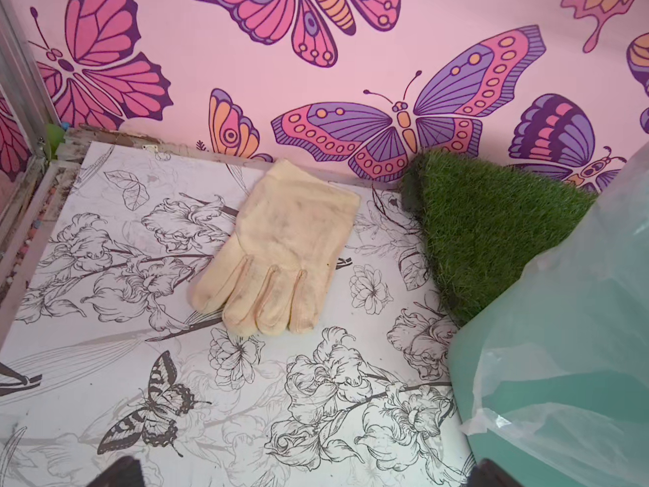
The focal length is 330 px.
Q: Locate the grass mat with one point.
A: (485, 229)
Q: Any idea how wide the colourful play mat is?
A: I don't see the colourful play mat anywhere in the frame.
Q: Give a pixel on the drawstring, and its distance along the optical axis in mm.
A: No drawstring in view, so I can't say.
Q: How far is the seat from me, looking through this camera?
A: I'd need a view that shows the seat, and this one doesn't.
